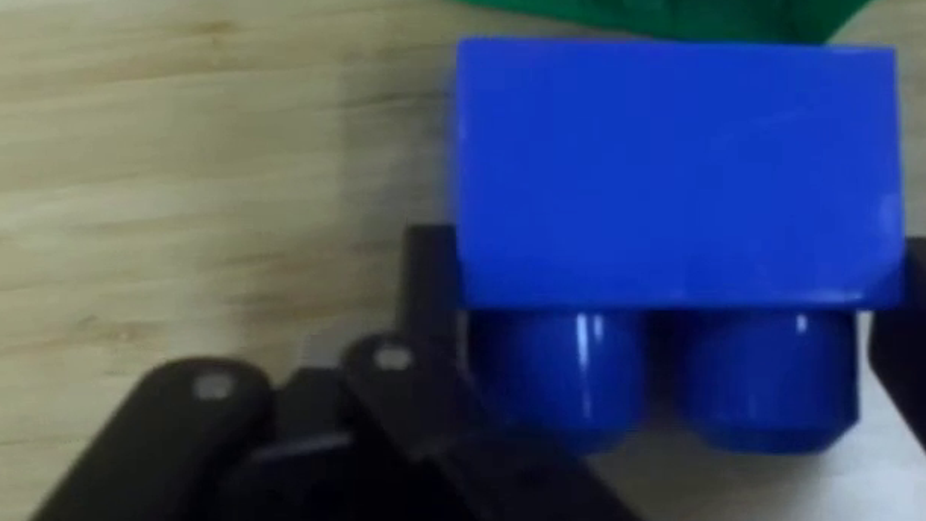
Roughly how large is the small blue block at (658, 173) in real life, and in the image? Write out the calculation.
Real span ≈ 6.2 cm
Endpoints: (450, 173), (900, 175)
Span in pixels = √((900 - 450)² + (175 - 173)²) = 450 px
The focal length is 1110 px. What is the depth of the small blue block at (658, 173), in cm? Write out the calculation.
Depth = focal length · real span / span in pixels = 1110 · 6.2 / 450 = 15.3 cm
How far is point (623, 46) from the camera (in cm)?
15.0
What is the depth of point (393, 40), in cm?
18.2
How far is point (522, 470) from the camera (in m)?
0.095
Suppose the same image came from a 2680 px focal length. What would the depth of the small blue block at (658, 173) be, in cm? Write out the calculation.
Depth = focal length · real span / span in pixels = 2680 · 6.2 / 450 = 36.9 cm
